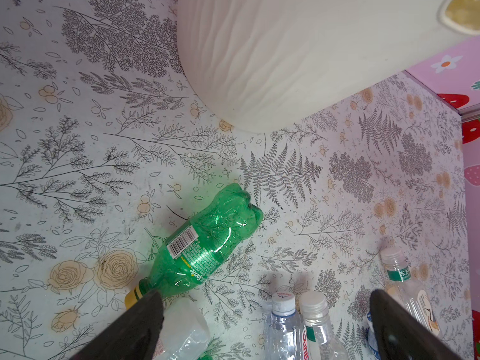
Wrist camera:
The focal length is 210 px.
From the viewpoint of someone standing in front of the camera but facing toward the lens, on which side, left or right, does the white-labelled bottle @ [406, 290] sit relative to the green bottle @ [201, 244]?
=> left
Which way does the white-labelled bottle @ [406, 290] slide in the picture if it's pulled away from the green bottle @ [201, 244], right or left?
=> right
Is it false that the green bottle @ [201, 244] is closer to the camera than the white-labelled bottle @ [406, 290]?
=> no
